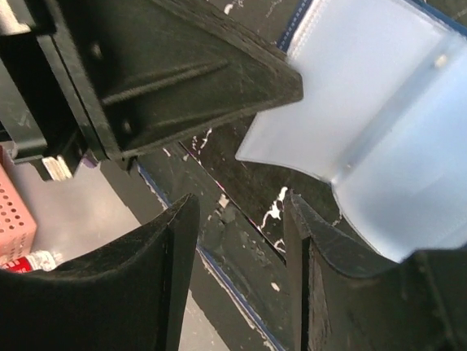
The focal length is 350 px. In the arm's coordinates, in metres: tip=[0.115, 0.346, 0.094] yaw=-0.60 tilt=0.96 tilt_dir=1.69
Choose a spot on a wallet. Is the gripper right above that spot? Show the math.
Wallet: at (451, 147)
Spot straight below the gripper: (314, 175)
Offset right in the picture ≈ 0.064 m
Offset up in the picture ≈ 0.022 m
Picture right, in the arm's axes = (cos(yaw), sin(yaw)) = (cos(-0.60), sin(-0.60)) = (0.825, -0.565)
Picture up, in the arm's axes = (-sin(yaw), cos(yaw)) = (0.565, 0.825)
Move = offset right × picture right + offset up × picture up = 0.064 × (0.825, -0.565) + 0.022 × (0.565, 0.825) = (0.065, -0.018) m
New position = tip + move = (0.115, 0.346) + (0.065, -0.018) = (0.180, 0.328) m
Distance to move = √(0.065² + (-0.018)²) = 0.067 m
Lined up (within 0.02 m)? 0.067 ≥ 0.02, so no
